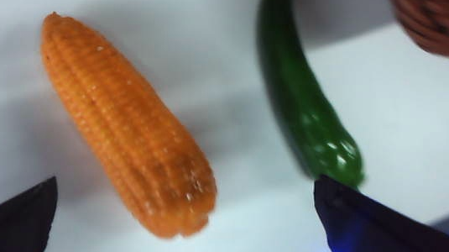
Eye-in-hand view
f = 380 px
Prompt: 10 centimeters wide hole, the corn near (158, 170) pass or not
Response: yes

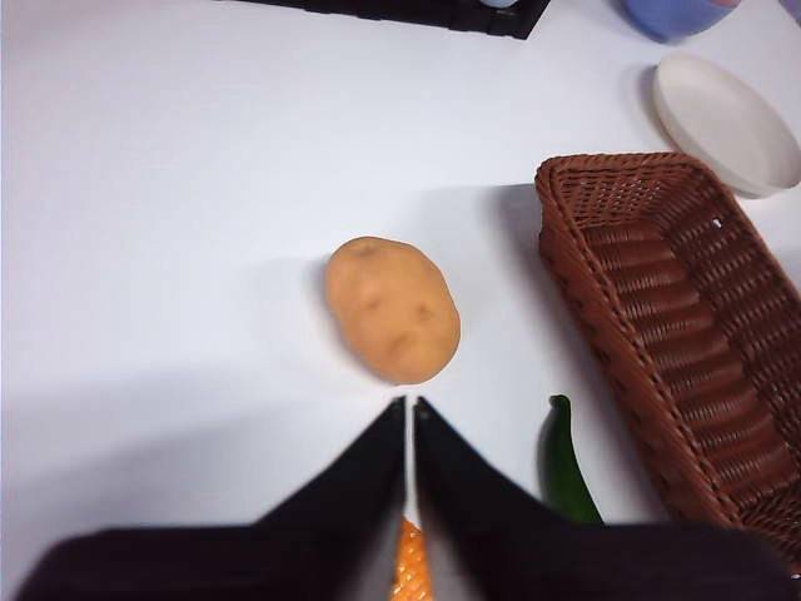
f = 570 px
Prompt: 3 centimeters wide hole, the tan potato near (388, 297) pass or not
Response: no

